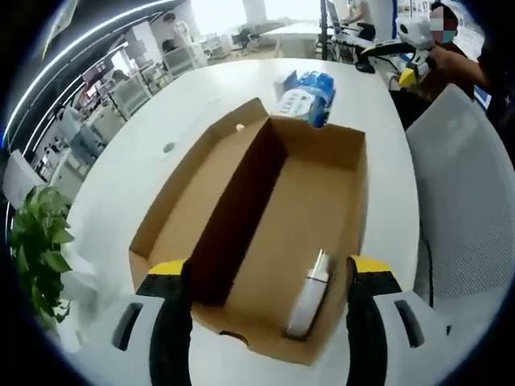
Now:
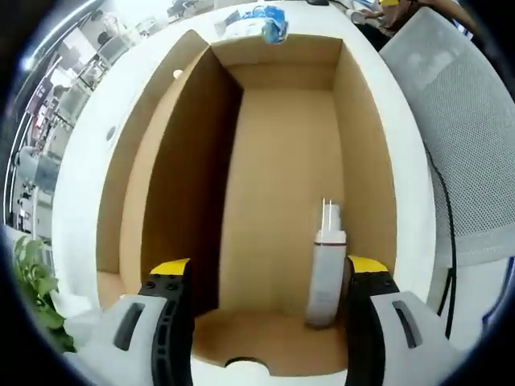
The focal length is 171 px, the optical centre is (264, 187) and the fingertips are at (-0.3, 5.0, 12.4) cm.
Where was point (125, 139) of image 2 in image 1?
[187, 161]
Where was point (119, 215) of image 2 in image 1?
[166, 215]
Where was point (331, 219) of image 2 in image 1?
[321, 264]
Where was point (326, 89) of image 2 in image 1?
[349, 169]
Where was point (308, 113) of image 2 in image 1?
[330, 187]
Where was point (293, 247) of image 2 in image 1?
[290, 277]
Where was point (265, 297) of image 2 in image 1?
[259, 307]
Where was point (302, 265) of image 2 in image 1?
[292, 292]
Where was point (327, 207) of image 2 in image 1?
[321, 255]
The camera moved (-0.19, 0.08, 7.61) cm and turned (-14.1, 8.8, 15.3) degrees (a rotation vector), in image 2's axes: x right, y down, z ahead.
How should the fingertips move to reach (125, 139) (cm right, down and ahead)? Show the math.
Same point in image 1: (187, 161)
Lens distortion: too large to triangulate
Depth by eye ≈ 18.6 cm
Right of the camera ≈ -20.9 cm
Down from the camera ≈ -7.2 cm
From the fingertips = (right, down, depth) − fingertips = (-20.9, -7.2, 18.6) − (-0.3, 5.0, 12.4) = (-20.6, -12.2, 6.2) cm
If I closed now, would that point be between the fingertips? no
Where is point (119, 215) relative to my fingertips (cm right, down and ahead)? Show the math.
Same point in image 1: (166, 215)
Lens distortion: too large to triangulate
Depth by eye ≈ 17.2 cm
Right of the camera ≈ -20.4 cm
Down from the camera ≈ 4.0 cm
From the fingertips = (right, down, depth) − fingertips = (-20.4, 4.0, 17.2) − (-0.3, 5.0, 12.4) = (-20.1, -1.0, 4.8) cm
If I closed now, would that point be between the fingertips? no
